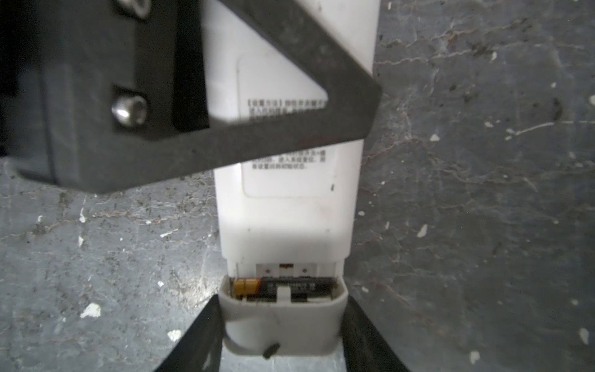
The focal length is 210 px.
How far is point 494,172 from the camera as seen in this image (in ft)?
0.34

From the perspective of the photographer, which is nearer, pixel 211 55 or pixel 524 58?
pixel 211 55

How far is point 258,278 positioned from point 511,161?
13.5 cm

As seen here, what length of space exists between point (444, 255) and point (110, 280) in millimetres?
184

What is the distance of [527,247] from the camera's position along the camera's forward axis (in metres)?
0.10

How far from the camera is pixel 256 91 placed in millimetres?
61

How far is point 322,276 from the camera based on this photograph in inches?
3.36

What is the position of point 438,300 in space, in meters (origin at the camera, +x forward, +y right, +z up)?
(0.105, 0.078, -0.054)

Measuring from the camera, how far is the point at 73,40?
4.1cm

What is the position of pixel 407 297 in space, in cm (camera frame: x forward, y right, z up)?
(10.7, 6.3, -5.3)

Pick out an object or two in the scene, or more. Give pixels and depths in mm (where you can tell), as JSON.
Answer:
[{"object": "batteries", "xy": [293, 285]}, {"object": "white remote control", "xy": [283, 209], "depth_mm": 75}]

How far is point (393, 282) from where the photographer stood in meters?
0.11

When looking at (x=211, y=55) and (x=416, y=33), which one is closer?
(x=211, y=55)

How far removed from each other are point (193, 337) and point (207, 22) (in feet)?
0.29

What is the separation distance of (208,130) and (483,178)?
132 millimetres

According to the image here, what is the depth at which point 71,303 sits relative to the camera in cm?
12.3

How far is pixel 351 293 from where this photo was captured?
0.11 m

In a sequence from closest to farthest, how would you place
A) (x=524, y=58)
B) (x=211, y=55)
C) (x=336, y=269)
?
1. (x=211, y=55)
2. (x=336, y=269)
3. (x=524, y=58)
